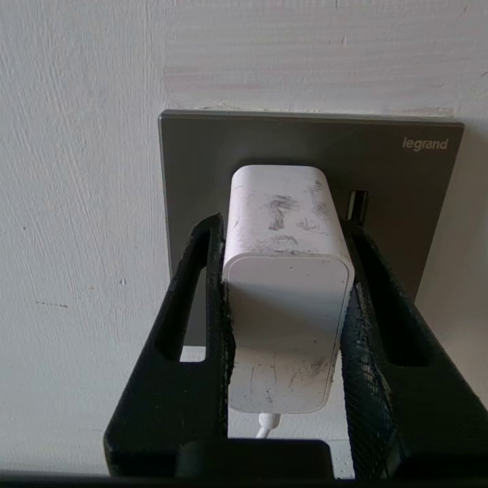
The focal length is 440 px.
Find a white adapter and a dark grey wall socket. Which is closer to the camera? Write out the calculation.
White adapter: at (288, 271), depth ~ 10.0 cm
Dark grey wall socket: at (402, 175), depth ~ 13.4 cm
Comparison: 10.0 < 13.4
Closer: white adapter
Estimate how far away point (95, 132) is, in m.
0.14
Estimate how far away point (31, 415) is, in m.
0.21
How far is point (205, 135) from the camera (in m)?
0.13
